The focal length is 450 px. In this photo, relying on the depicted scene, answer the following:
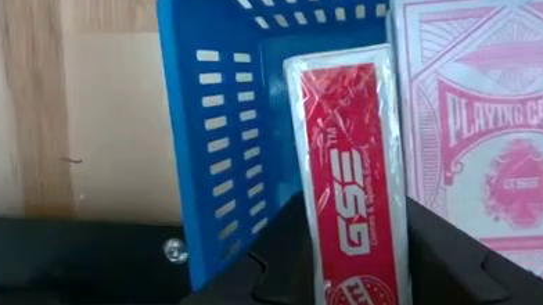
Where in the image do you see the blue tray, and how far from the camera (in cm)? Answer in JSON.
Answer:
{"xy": [202, 106], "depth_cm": 13.7}

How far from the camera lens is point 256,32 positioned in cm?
16.9

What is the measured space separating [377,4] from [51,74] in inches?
5.58

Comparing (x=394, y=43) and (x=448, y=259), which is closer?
(x=448, y=259)

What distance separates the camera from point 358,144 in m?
0.080

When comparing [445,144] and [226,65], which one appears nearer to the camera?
[445,144]

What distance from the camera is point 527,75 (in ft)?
0.393

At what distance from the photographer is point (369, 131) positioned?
0.079m

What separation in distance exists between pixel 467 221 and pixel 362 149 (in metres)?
0.067

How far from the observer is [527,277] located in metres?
0.062

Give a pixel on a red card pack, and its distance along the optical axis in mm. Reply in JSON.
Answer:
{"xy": [345, 185], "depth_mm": 81}

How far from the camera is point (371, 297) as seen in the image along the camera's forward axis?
0.083 m

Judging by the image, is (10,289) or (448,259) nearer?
(448,259)

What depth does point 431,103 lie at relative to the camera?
126 mm

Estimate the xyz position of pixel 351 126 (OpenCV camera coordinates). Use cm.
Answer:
(1.4, -0.5, 7.9)

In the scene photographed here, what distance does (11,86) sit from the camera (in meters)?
0.206

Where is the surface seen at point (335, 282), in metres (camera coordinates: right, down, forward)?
(0.012, 0.024, 0.083)
